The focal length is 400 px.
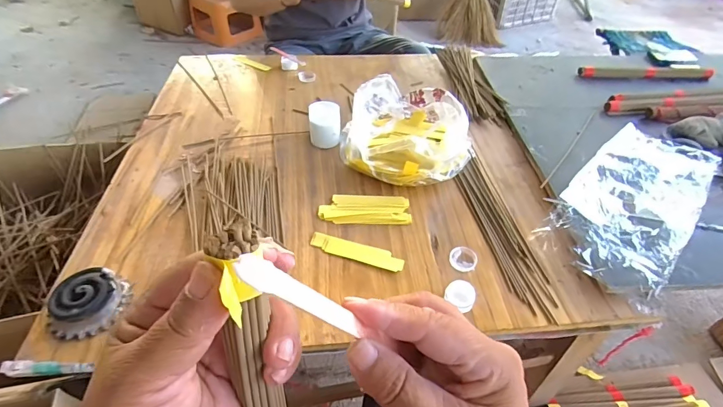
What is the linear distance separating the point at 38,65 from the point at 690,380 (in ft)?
8.04

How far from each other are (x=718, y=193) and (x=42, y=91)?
212.8 cm

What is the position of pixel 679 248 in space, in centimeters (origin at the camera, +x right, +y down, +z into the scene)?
(43.6, 6.2, 52.4)

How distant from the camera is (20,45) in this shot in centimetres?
182.5

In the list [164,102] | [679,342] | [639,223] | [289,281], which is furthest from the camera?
[679,342]

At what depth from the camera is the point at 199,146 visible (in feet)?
2.32

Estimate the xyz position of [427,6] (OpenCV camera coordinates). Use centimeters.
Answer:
(36.2, -106.4, 215.8)

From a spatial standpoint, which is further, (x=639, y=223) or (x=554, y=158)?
(x=554, y=158)

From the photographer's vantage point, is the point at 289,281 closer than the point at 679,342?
Yes

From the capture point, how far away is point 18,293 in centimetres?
61.5

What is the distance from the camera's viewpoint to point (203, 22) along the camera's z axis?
199.5cm

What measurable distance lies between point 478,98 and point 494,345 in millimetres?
743

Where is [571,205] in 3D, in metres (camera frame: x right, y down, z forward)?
(0.319, 0.003, 0.590)

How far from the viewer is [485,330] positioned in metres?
0.48

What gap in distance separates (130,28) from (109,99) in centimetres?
65.9

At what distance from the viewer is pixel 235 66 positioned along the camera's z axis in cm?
93.4

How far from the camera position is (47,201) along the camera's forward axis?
0.77 meters

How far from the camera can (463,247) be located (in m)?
0.56

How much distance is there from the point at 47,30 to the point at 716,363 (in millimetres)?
2778

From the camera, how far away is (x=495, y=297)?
0.51 m

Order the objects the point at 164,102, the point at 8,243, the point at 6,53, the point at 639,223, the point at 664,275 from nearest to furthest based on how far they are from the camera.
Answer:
the point at 664,275
the point at 639,223
the point at 8,243
the point at 164,102
the point at 6,53

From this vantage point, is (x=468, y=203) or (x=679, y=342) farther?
(x=679, y=342)

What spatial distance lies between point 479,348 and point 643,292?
0.45 metres
